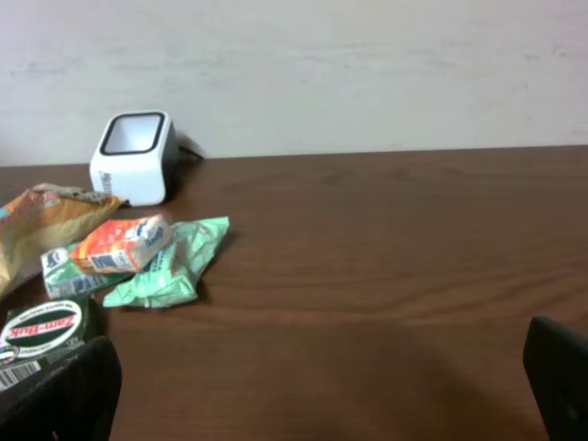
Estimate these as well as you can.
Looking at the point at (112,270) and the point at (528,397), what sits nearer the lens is the point at (528,397).
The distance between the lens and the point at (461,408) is 25.0 cm.
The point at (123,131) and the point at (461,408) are 49.1 cm apart.
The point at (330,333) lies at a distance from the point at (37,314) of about 23.3 cm.
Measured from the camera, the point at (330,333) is 31.3 cm away.
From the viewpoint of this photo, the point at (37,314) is 32.3 cm away.
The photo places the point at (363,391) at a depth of 26.7 cm.
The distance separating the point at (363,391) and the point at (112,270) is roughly 22.3 cm.
